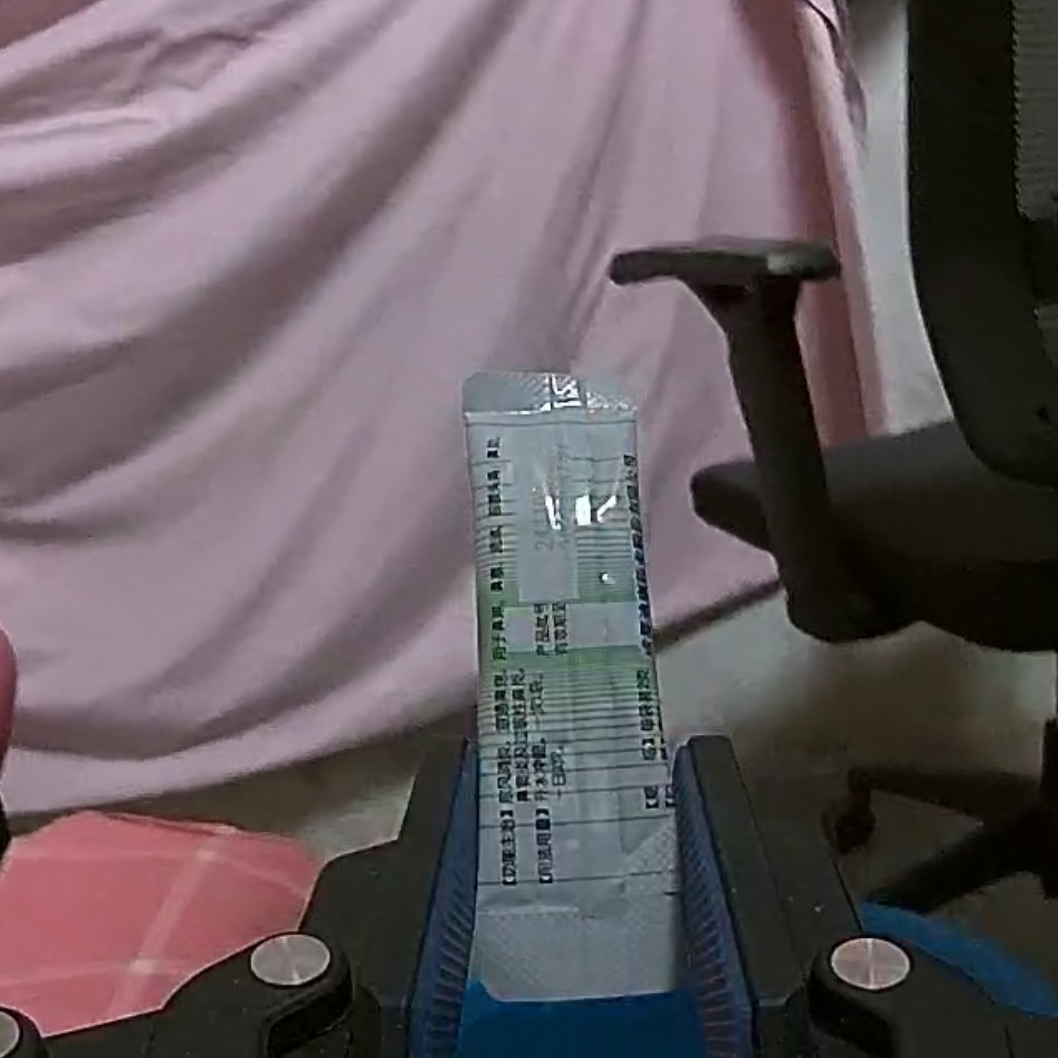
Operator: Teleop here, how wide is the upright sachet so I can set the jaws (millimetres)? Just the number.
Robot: 21
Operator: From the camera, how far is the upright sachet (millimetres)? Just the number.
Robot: 120
